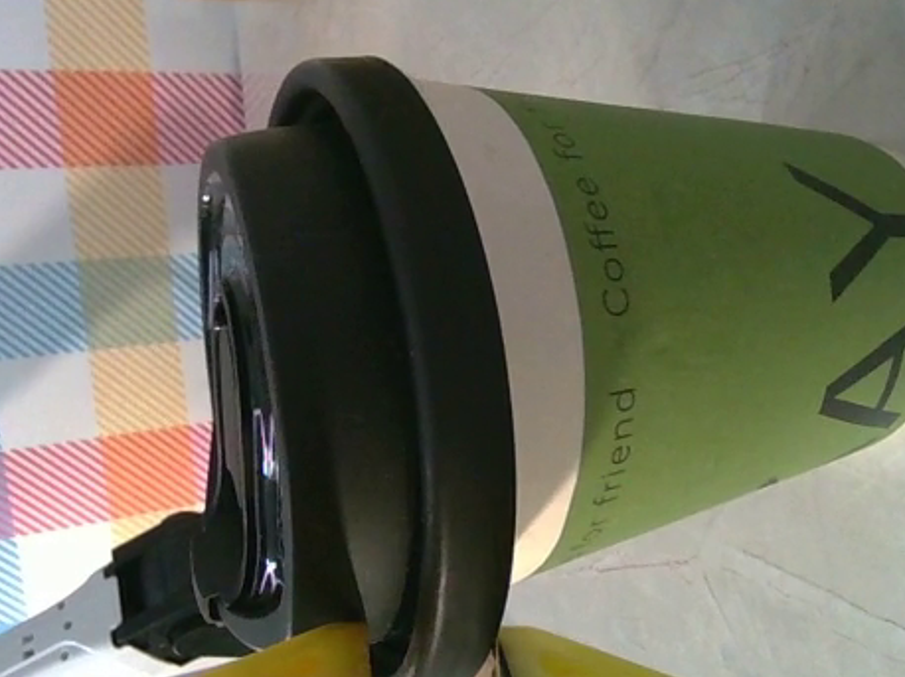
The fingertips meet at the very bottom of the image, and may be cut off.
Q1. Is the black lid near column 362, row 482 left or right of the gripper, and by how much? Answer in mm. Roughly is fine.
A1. 8 left

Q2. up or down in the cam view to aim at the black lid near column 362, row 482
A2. up

